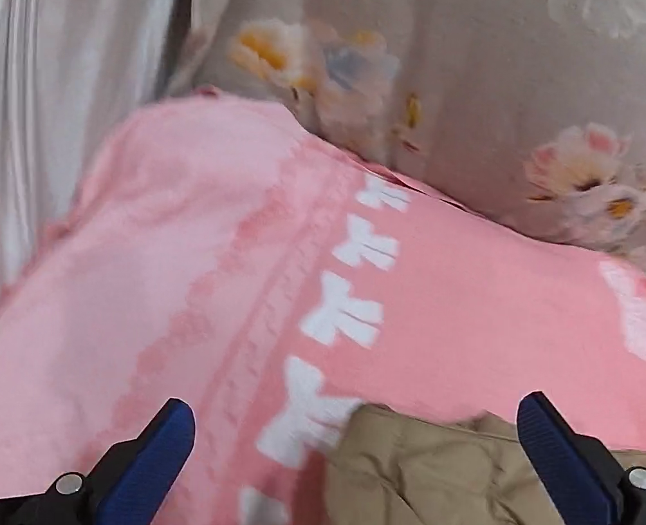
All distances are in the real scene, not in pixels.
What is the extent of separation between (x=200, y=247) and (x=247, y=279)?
3.05 inches

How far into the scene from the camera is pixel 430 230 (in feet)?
2.156

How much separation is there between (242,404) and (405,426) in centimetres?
14.9

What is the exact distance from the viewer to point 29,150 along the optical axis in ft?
1.171

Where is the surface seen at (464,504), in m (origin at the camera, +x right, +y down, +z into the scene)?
(0.110, 0.192, 0.257)

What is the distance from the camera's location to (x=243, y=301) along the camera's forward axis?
0.448 metres

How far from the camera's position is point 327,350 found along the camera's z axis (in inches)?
16.60

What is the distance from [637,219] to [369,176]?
2.022 feet

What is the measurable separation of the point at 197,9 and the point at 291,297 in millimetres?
449

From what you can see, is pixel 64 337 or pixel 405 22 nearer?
pixel 64 337

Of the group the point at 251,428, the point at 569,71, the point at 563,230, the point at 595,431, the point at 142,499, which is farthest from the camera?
the point at 563,230

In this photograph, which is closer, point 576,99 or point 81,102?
point 81,102

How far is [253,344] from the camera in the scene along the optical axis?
403 mm

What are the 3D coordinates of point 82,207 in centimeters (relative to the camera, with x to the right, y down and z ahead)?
(-32.6, -7.8, 46.1)

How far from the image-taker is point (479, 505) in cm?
25.9

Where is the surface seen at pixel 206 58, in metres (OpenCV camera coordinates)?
(-0.212, -0.361, 0.616)

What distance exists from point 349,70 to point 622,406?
0.704 m

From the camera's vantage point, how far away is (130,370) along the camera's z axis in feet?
1.108

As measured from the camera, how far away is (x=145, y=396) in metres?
0.322

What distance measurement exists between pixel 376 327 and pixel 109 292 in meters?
0.315

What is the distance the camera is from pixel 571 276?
669mm

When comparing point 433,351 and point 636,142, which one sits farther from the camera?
point 636,142

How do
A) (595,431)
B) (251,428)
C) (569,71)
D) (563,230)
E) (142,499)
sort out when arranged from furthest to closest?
(563,230), (569,71), (595,431), (251,428), (142,499)
